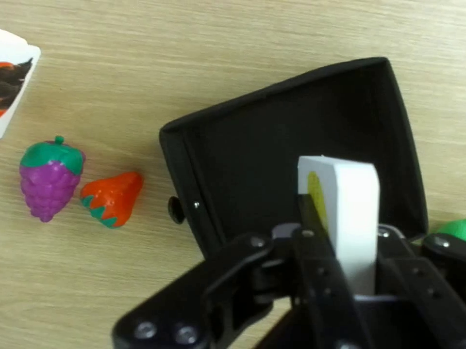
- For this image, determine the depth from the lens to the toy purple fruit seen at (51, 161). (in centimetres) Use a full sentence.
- Seen from the camera, the toy purple fruit seen at (51, 161) lies at a depth of 28.0 cm.
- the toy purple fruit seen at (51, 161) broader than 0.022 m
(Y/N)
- Y
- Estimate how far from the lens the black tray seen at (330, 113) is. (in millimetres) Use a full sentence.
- In camera coordinates, the black tray seen at (330, 113) has a depth of 305 mm.
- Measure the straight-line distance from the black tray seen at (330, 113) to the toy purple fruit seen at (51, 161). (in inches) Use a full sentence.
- The Euclidean distance from the black tray seen at (330, 113) to the toy purple fruit seen at (51, 161) measures 9.0 in.
